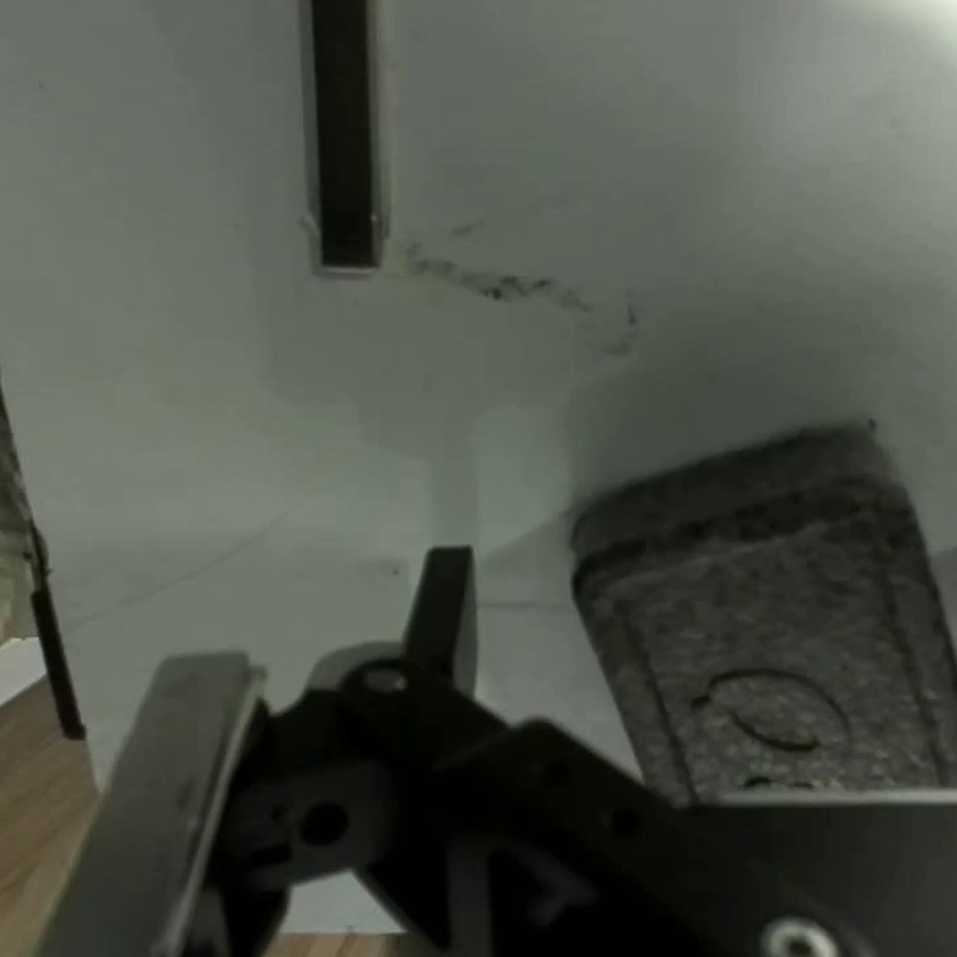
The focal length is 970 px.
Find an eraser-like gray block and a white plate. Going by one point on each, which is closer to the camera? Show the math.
Eraser-like gray block: pixel (783, 653), depth ≈ 14.9 cm
White plate: pixel (158, 425), depth ≈ 17.7 cm
Depths: 14.9 < 17.7
Closer to the camera: eraser-like gray block
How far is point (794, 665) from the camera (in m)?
0.149
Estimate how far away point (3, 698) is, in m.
1.031
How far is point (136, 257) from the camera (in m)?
0.169
